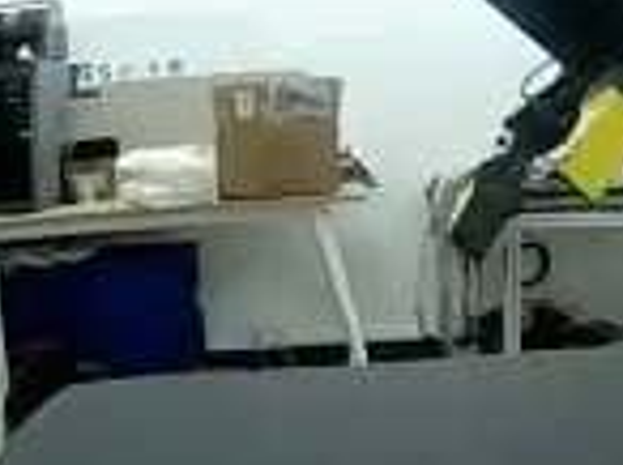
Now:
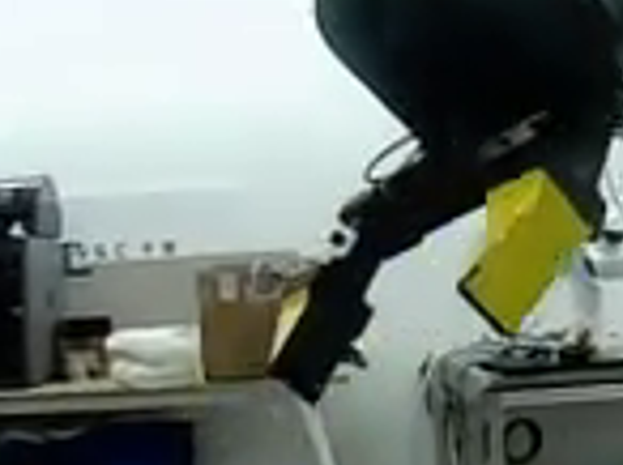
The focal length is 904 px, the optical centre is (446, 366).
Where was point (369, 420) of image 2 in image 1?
[379, 235]
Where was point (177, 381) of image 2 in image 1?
[191, 201]
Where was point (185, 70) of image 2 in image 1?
out of view
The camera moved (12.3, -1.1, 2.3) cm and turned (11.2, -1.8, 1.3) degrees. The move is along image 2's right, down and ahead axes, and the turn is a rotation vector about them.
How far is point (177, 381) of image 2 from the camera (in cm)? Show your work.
Same point in image 1: (191, 201)
Lens distortion: too large to triangulate
Depth ≈ 249.0 cm
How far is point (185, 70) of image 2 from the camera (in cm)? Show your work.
Same point in image 1: out of view, so can't triangulate
Depth ≈ 300.9 cm
